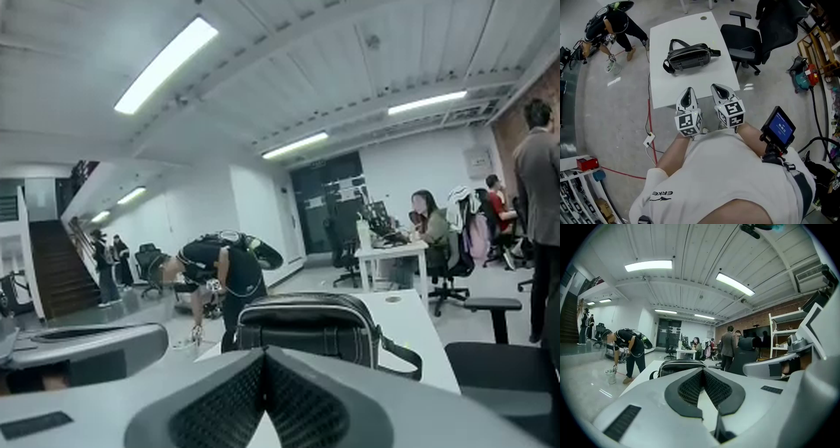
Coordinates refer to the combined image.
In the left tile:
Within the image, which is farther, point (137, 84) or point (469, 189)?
point (469, 189)

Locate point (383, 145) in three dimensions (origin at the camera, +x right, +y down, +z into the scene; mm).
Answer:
(2181, -1661, 4376)

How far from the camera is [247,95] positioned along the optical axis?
267.0 cm

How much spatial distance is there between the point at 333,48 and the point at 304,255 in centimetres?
425.3

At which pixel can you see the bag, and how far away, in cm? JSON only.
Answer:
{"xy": [313, 323], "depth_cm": 33.1}

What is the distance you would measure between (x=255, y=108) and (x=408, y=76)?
7.259 ft

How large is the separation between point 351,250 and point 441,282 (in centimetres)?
152.3

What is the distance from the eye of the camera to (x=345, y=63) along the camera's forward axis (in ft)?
7.54

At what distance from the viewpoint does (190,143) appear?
3576mm

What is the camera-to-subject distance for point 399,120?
11.964 ft

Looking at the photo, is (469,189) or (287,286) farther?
(287,286)

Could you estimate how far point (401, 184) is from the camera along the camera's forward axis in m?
4.23

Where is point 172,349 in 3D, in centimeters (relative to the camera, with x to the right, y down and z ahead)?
(-95.0, 110.8, 164.1)

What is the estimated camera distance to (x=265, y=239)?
4144mm

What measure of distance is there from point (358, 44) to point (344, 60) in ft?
0.92

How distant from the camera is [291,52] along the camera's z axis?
6.690 feet

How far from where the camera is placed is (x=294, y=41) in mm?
1645

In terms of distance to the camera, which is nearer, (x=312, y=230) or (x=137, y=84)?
(x=137, y=84)
